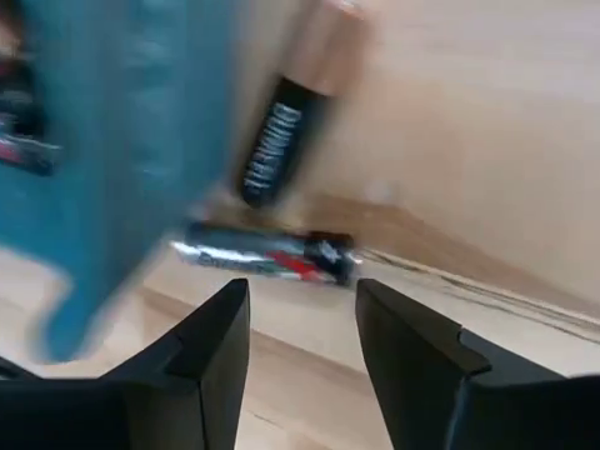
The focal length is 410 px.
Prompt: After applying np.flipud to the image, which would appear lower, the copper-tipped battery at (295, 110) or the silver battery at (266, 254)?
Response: the copper-tipped battery

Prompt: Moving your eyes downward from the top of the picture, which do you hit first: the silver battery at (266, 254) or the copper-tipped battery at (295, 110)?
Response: the copper-tipped battery

